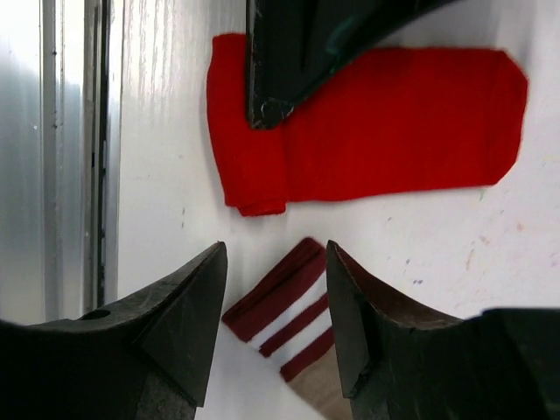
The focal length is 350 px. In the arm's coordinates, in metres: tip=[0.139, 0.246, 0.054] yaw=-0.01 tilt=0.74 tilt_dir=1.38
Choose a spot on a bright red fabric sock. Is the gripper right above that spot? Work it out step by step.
Bright red fabric sock: pixel (407, 120)
Going straight down, the gripper lands at: (264, 228)
Gap right in the image ≈ 0.081 m
Gap up in the image ≈ 0.061 m
Image right, in the arm's axes = (cos(yaw), sin(yaw)) = (cos(-0.01), sin(-0.01)) = (1.000, -0.010)
Image up, in the arm's axes = (-sin(yaw), cos(yaw)) = (0.010, 1.000)
Move = gap right * image right + gap up * image up = 0.081 * (1.000, -0.010) + 0.061 * (0.010, 1.000) = (0.082, 0.060) m
New position = tip + move = (0.139, 0.246) + (0.082, 0.060) = (0.221, 0.306) m
Length of the move = sqrt(0.082^2 + 0.060^2) = 0.102 m
Lined up (within 0.02 m)? 0.102 >= 0.02, so no
